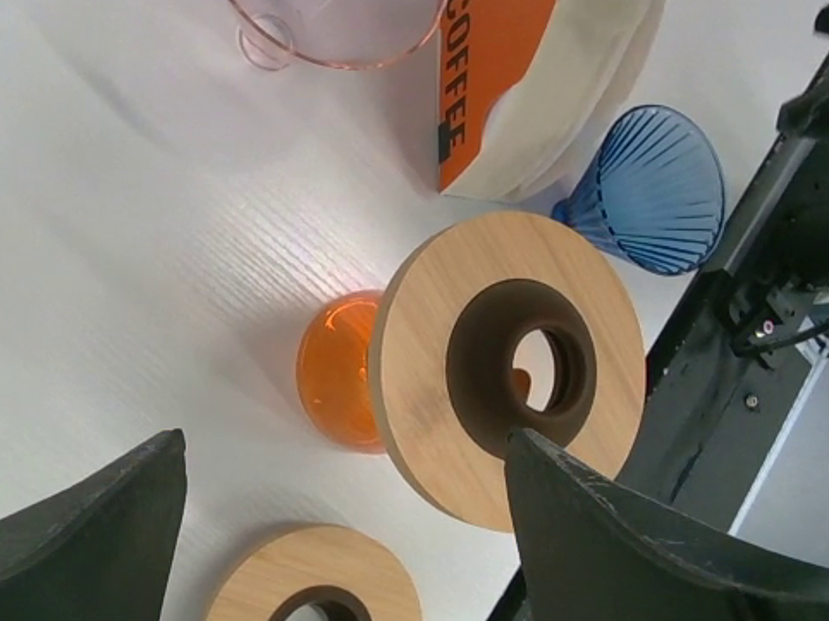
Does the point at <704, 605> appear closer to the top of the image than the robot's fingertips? no
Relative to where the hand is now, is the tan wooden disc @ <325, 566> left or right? left
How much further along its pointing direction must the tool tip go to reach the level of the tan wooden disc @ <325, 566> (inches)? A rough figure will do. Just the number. 2
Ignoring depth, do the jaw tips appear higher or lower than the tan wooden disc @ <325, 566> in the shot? higher
